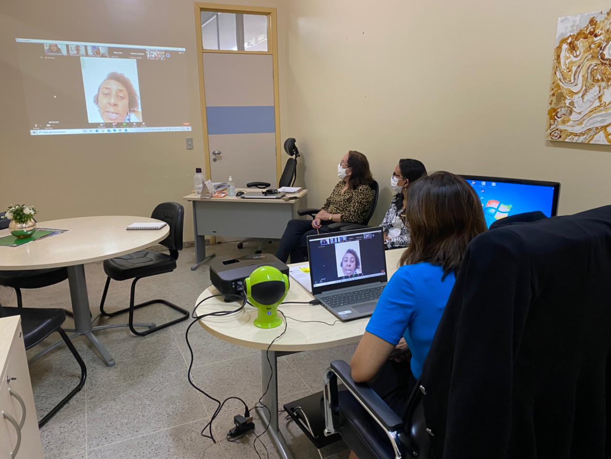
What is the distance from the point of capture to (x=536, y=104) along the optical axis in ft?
7.10

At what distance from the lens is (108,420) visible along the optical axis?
2.04 metres

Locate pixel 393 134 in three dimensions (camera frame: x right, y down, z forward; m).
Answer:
(0.71, -0.77, 3.32)

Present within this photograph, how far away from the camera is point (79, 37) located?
13.9 ft

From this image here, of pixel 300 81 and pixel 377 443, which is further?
pixel 300 81

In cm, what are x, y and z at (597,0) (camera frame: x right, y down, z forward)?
(130, -102, 183)

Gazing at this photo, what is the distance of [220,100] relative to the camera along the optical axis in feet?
15.8

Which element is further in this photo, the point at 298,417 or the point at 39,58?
the point at 39,58

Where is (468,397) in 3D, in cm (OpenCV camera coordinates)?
(29, 30, 72)

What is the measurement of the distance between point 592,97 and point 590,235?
1.52 metres

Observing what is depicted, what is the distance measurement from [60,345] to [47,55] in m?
3.09

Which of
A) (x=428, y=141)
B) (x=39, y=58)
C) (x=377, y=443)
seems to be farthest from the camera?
(x=39, y=58)

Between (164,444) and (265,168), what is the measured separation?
12.3ft

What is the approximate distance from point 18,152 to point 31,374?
2810 millimetres

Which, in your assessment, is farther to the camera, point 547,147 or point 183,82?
point 183,82

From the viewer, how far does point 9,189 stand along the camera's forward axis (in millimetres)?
4307

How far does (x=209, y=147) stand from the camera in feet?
16.1

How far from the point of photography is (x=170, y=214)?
306 centimetres

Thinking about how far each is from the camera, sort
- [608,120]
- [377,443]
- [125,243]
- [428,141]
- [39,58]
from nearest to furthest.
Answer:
[377,443] → [608,120] → [125,243] → [428,141] → [39,58]

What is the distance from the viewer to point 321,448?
1846 millimetres

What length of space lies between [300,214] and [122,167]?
2.26m

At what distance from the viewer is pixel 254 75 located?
492 centimetres

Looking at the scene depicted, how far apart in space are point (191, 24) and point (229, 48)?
0.49 m
